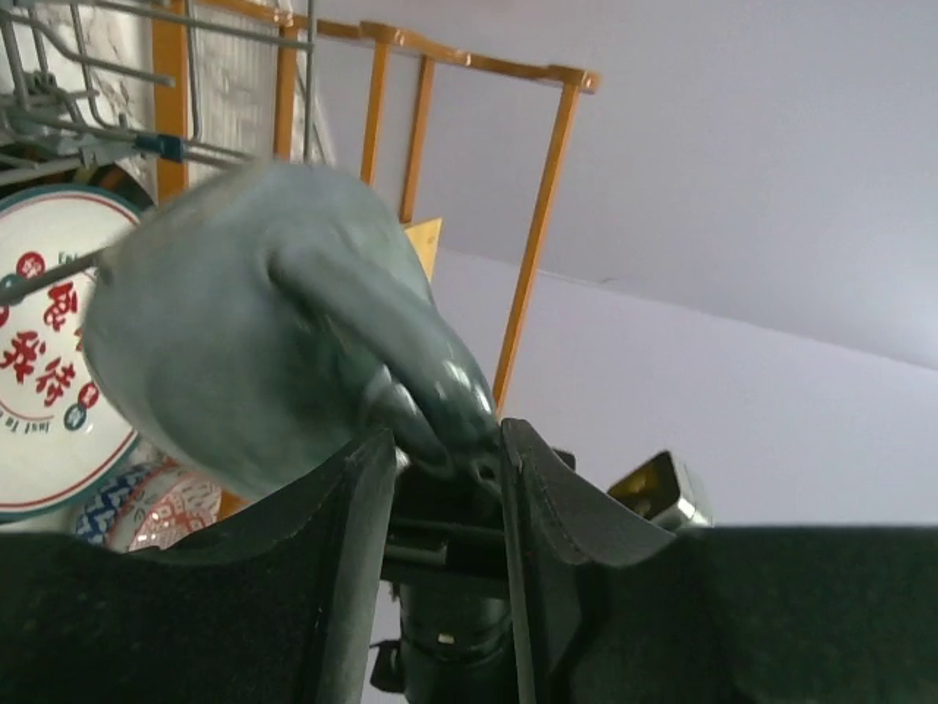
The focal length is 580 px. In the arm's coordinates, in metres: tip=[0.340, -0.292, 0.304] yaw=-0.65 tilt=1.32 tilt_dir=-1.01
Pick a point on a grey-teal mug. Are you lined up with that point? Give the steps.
Grey-teal mug: at (266, 323)
Where the gripper would land if it went straight down: (221, 370)
Offset right in the picture ≈ 0.015 m
Offset up in the picture ≈ 0.002 m
Picture right, in the arm's axes = (cos(yaw), sin(yaw)) = (cos(-0.65), sin(-0.65)) = (0.796, -0.605)
Picture up, in the arm's axes = (-sin(yaw), cos(yaw)) = (0.605, 0.796)
Move = offset right × picture right + offset up × picture up = 0.015 × (0.796, -0.605) + 0.002 × (0.605, 0.796) = (0.013, -0.007) m
Goal = tip + move = (0.340, -0.292) + (0.013, -0.007) = (0.353, -0.299) m
Distance to move = √(0.013² + (-0.007)²) = 0.015 m
Lined up (within 0.02 m)? 0.015 < 0.02, so yes
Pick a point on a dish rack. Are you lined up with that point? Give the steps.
Dish rack: at (44, 116)
Where the gripper would land if it went straight down: (221, 370)
Offset right in the picture ≈ 0.113 m (measured parallel to the ground, though from here the point appears left of the landing spot)
Offset up in the picture ≈ -0.072 m (measured parallel to the ground, though from here the point appears above the landing spot)
Picture right, in the arm's axes = (cos(yaw), sin(yaw)) = (cos(-0.65), sin(-0.65)) = (0.796, -0.605)
Picture up, in the arm's axes = (-sin(yaw), cos(yaw)) = (0.605, 0.796)
Move = offset right × picture right + offset up × picture up = 0.113 × (0.796, -0.605) + (-0.072) × (0.605, 0.796) = (0.046, -0.126) m
Goal = tip + move = (0.340, -0.292) + (0.046, -0.126) = (0.386, -0.418) m
Distance to move = √(0.046² + (-0.126)²) = 0.134 m
Lined up (within 0.02 m)? 0.134 ≥ 0.02, so no
